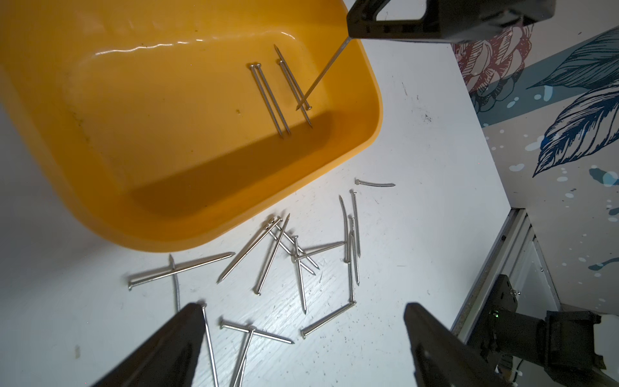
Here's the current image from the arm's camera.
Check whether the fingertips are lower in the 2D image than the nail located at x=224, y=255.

Yes.

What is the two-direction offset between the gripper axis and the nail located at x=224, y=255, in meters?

0.070 m to the left and 0.044 m down.

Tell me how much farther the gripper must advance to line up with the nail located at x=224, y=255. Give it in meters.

Roughly 0.080 m.

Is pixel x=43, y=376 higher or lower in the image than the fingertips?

Lower.

